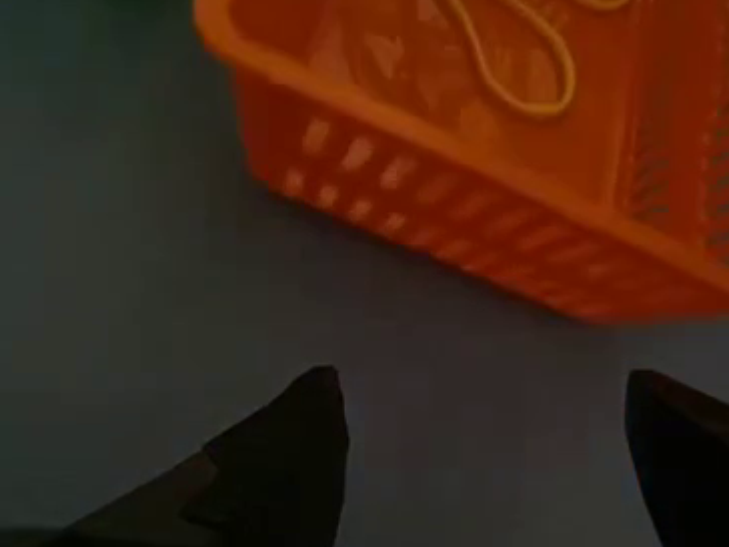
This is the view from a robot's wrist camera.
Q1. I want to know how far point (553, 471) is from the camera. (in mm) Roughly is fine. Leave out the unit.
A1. 144

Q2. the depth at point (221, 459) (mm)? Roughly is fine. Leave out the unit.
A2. 74

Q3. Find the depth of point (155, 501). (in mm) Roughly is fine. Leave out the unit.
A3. 64

